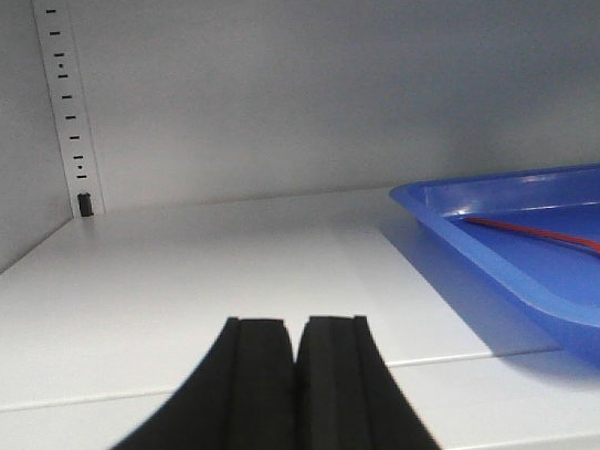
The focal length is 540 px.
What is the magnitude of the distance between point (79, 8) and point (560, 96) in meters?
0.497

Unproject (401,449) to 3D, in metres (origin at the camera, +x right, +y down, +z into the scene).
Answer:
(0.014, 0.031, 0.076)

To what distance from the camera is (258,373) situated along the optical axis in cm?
9.2

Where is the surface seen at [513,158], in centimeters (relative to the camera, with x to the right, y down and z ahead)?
(23.3, -7.3, 59.6)

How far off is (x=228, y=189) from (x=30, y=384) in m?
0.350

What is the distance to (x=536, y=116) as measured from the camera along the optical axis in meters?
0.587

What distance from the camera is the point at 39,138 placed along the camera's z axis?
1.619 ft

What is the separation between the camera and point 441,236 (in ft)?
1.006

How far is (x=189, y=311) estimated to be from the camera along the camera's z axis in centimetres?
31.0

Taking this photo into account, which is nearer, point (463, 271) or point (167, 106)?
point (463, 271)

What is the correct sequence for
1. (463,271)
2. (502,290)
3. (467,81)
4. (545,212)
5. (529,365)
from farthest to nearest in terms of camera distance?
1. (467,81)
2. (545,212)
3. (463,271)
4. (502,290)
5. (529,365)

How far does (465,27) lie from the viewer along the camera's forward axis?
1.825ft

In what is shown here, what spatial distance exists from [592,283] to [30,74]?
18.69 inches

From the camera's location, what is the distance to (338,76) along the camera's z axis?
557 mm

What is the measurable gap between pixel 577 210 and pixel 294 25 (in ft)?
1.020

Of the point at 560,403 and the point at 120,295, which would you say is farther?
the point at 120,295

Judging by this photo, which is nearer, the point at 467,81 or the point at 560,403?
the point at 560,403

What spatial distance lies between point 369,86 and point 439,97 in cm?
7.5

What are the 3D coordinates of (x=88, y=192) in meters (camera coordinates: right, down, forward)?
(-0.215, -0.033, 0.556)

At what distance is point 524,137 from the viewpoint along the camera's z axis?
0.591m

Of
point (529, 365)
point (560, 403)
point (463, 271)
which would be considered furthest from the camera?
point (463, 271)

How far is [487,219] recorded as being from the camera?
1.339ft
